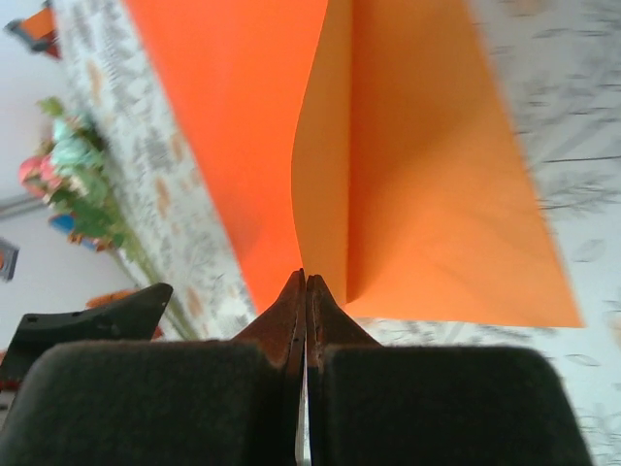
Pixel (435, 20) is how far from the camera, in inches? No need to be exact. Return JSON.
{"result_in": 6}
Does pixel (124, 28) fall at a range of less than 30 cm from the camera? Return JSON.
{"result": false}
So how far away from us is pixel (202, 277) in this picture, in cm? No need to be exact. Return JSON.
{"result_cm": 50}
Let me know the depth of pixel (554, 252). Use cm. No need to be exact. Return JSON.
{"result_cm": 15}
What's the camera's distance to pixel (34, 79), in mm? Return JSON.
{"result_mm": 638}
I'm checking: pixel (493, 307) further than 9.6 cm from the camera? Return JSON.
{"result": true}
